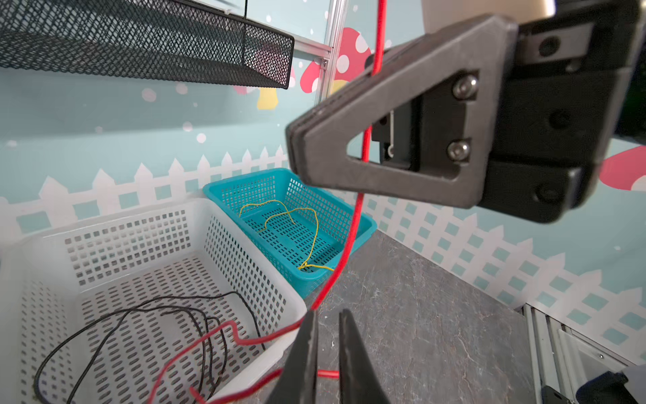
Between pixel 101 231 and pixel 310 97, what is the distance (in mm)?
626

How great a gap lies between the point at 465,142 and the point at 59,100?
0.530 metres

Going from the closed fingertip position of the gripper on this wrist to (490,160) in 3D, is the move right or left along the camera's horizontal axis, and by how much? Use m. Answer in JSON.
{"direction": "right", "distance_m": 0.067}

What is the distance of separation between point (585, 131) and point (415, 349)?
17.42 inches

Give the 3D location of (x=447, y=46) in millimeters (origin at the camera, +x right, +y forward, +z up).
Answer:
(37, 70, 43)

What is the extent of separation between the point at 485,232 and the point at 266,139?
0.646m

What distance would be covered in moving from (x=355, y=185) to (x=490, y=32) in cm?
6.3

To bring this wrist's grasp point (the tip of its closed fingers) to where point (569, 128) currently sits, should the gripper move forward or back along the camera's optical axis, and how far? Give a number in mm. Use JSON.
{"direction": "back", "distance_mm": 18}

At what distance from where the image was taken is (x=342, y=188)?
7.3 cm

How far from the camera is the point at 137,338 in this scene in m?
0.329

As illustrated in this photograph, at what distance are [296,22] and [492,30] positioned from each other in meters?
0.670

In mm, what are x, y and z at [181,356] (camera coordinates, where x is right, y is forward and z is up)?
(-207, 322, -214)

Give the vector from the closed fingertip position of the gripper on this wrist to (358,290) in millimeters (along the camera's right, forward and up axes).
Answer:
(72, 401, -145)

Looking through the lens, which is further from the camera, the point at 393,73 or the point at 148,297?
the point at 148,297

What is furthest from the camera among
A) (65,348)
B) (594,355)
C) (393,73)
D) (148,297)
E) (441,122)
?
(594,355)

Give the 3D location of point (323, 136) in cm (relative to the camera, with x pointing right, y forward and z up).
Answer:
(-0.1, 6.6, 1.6)

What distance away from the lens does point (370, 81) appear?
71 millimetres

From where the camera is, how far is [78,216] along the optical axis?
0.403 m

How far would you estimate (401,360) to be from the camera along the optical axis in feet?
1.269

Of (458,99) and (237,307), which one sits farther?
(237,307)

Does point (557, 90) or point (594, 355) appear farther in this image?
point (594, 355)

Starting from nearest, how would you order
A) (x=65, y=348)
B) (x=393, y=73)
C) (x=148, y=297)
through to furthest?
(x=393, y=73)
(x=65, y=348)
(x=148, y=297)

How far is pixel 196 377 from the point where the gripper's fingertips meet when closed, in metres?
0.327

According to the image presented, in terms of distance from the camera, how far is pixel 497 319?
1.665 feet

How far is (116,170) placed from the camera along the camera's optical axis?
1.384 feet

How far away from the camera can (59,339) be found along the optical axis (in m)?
0.286

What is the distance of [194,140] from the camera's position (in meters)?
0.517
